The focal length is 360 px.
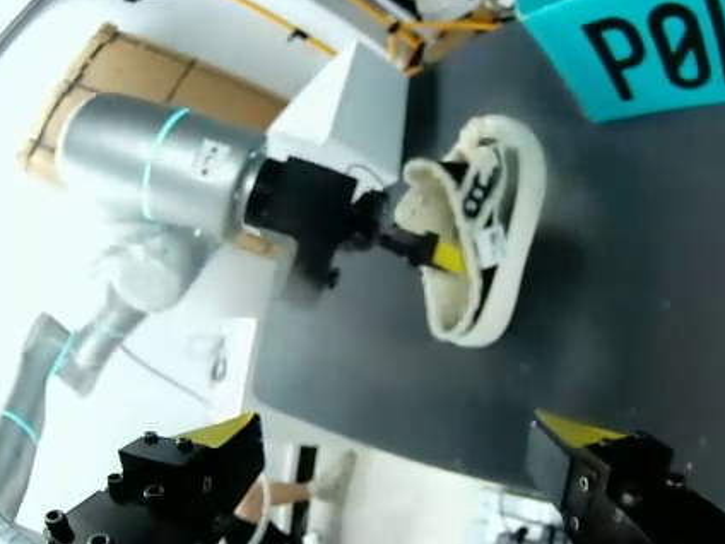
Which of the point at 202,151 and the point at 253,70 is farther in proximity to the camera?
the point at 253,70

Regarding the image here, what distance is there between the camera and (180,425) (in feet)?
4.48

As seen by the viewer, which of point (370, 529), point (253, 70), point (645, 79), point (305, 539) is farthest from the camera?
point (253, 70)

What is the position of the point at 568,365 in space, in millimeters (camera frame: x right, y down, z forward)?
(176, 79, 268)

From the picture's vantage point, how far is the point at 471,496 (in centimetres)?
99.0

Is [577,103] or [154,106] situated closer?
[154,106]

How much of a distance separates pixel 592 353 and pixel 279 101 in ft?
6.02

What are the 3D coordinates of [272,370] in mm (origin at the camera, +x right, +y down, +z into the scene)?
(-190, 202, 722)

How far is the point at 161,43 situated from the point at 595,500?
2.08 metres

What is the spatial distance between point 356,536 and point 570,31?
179.9cm

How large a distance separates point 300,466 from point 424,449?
5.090ft

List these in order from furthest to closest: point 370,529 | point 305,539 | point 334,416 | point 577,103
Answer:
point 305,539 → point 370,529 → point 334,416 → point 577,103

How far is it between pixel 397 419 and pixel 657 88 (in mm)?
463

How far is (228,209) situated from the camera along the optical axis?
254mm

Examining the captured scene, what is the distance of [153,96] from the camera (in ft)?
4.33

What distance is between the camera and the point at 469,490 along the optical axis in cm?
100.9

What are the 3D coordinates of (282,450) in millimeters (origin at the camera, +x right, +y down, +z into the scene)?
(-423, 901, 1661)

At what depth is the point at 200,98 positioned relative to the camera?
1455mm

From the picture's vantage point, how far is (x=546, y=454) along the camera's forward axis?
8.2 cm

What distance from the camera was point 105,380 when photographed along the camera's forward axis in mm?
1201

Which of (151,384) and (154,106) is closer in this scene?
(154,106)

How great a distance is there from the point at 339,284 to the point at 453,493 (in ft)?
3.05

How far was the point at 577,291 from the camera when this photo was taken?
284mm
